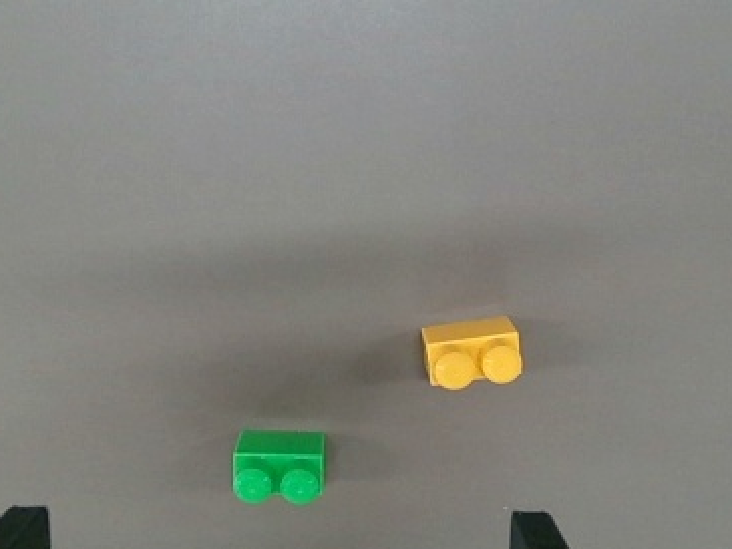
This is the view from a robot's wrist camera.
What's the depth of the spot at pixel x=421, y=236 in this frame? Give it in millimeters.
548
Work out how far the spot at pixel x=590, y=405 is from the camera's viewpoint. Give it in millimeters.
584
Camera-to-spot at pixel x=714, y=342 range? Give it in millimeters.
575
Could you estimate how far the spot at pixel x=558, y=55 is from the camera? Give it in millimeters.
519
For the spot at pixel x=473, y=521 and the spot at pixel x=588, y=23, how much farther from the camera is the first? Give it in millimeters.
91
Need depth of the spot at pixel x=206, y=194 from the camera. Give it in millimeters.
535
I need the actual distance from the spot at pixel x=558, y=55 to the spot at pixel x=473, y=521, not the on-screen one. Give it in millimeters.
348
